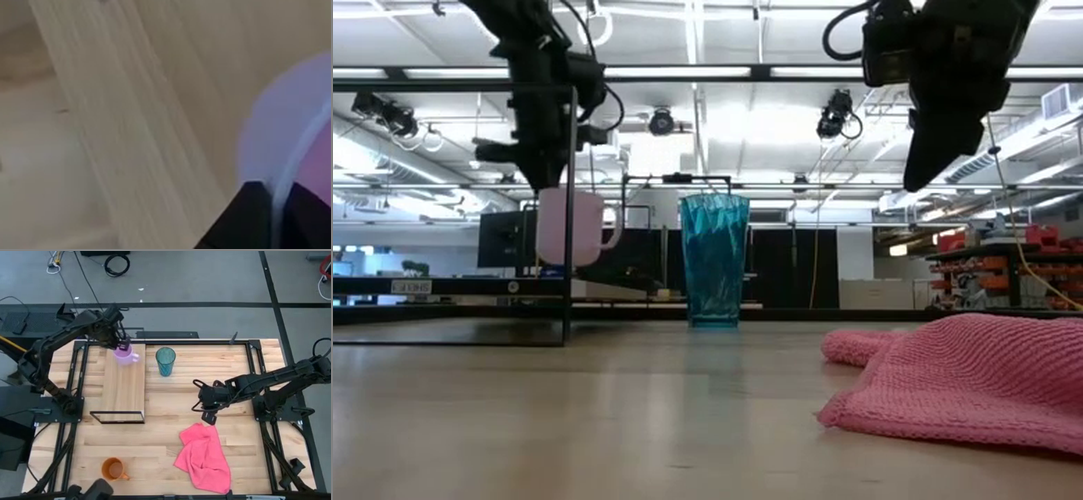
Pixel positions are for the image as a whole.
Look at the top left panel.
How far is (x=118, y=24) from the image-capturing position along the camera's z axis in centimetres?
22.1

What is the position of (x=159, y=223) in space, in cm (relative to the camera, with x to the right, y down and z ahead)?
(-0.3, 4.9, 23.4)

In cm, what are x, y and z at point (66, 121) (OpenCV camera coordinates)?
(-5.4, -0.2, 27.3)

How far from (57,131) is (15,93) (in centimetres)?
3.1

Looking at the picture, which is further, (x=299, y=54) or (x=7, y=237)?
(x=7, y=237)

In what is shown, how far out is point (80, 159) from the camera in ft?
0.902

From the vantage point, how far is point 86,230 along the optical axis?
11.05 inches

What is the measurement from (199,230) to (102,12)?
11.4 centimetres

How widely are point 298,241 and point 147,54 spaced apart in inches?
6.18

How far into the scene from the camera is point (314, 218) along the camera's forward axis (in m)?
0.081

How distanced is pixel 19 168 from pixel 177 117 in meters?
0.107

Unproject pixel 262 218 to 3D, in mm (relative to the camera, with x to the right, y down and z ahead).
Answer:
(17, 17, 82)

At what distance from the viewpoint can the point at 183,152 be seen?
0.228 meters

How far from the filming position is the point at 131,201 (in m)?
0.234

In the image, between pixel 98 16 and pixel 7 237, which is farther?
pixel 7 237

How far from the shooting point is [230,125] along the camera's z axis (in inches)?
8.81

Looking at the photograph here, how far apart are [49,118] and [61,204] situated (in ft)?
0.163

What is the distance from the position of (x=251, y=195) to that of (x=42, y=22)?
6.31 inches

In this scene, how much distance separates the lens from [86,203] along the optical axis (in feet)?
0.913

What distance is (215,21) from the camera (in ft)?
0.711
